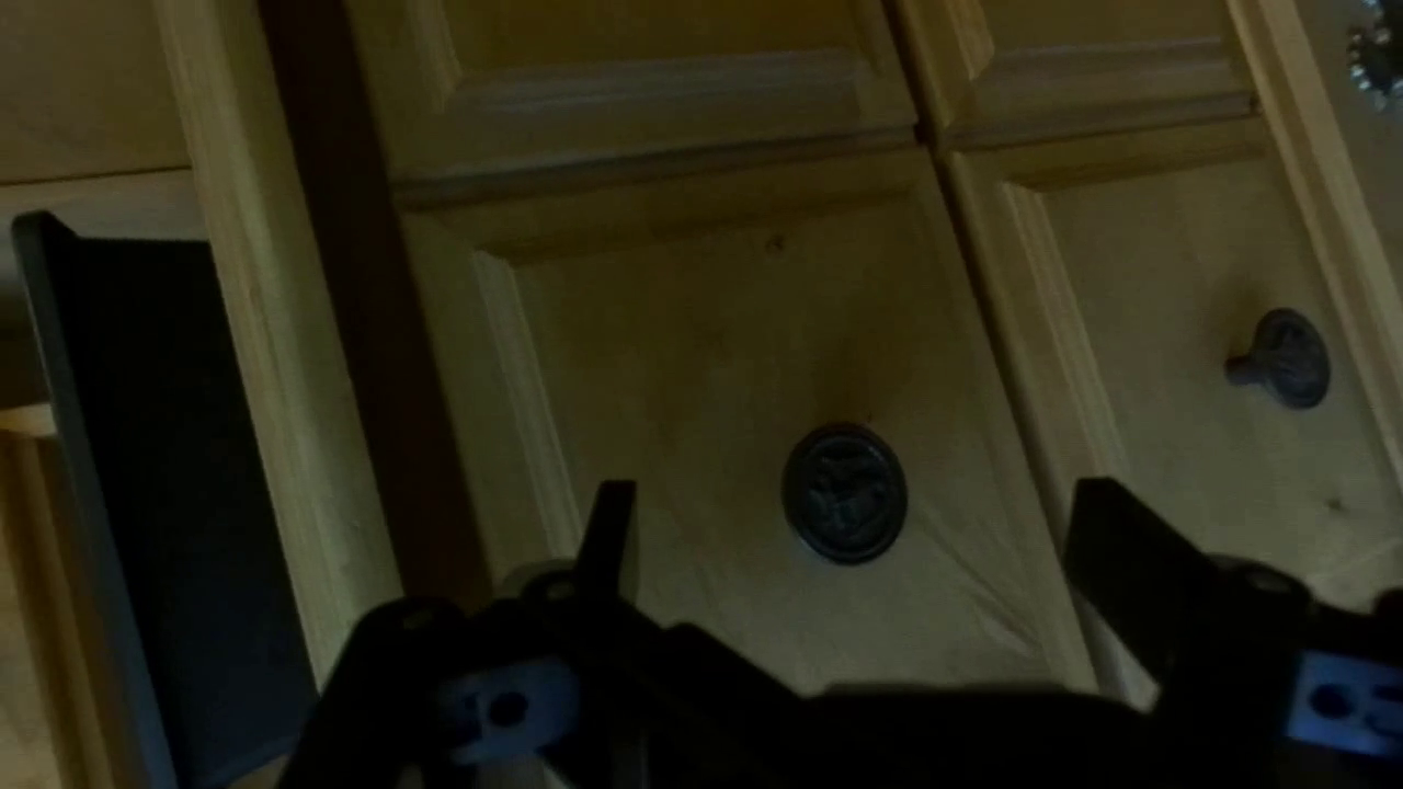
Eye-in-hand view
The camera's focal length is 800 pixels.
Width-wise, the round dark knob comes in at 29 mm.
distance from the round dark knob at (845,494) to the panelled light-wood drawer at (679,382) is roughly 45 mm
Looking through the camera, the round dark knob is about 173 mm away.
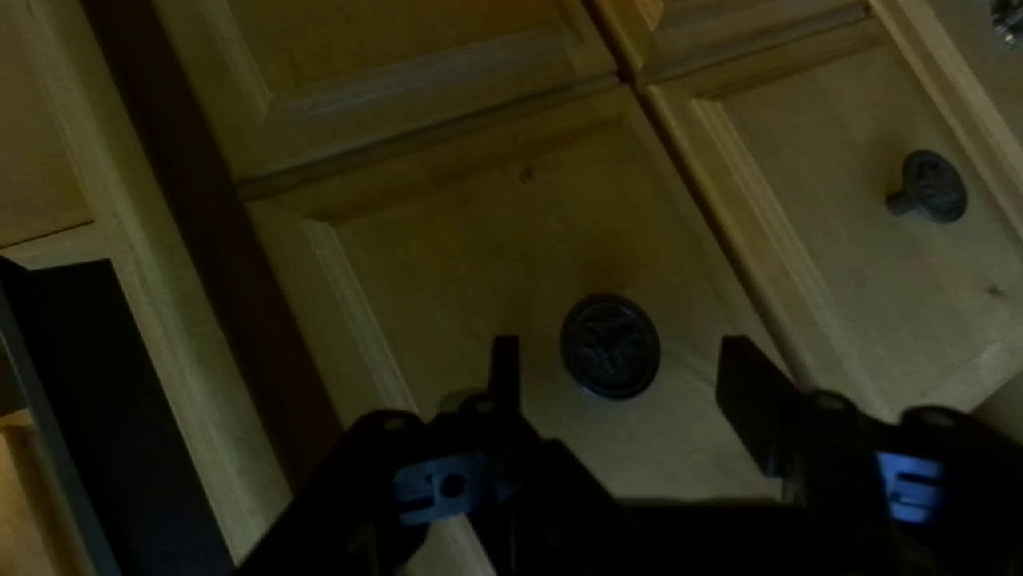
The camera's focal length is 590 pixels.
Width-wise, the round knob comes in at 29 mm.
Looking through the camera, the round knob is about 164 mm away.
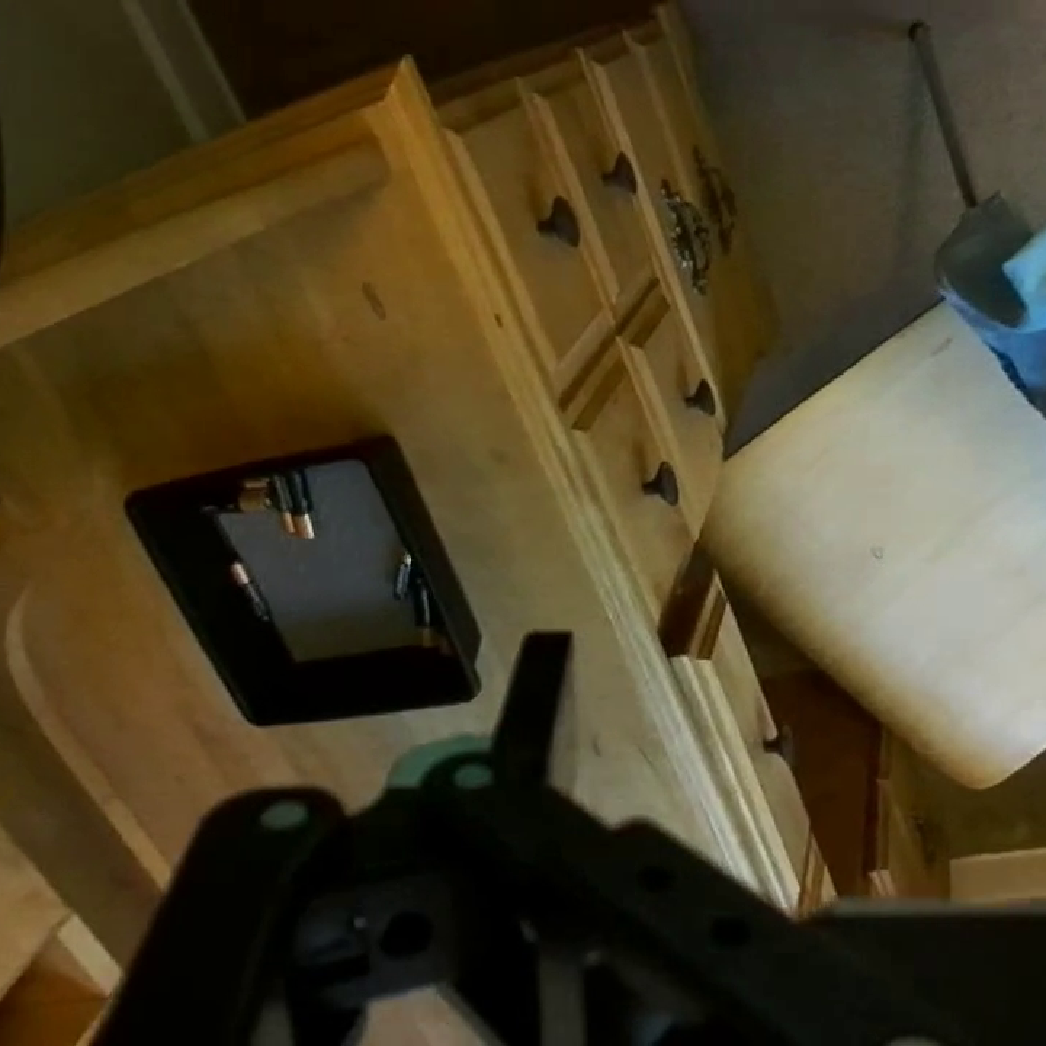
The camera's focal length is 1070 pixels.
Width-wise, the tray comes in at 174 mm.
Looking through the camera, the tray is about 694 mm away.
